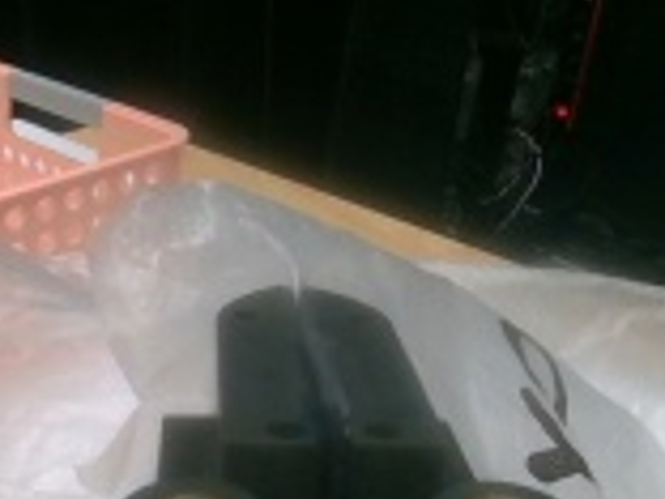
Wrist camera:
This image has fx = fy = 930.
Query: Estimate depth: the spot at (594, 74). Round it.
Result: roughly 200 cm
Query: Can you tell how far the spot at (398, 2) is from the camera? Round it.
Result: roughly 164 cm
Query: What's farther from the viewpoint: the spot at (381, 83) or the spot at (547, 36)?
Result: the spot at (547, 36)
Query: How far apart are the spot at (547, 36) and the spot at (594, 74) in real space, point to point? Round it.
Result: roughly 12 cm
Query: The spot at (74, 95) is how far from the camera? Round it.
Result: roughly 46 cm
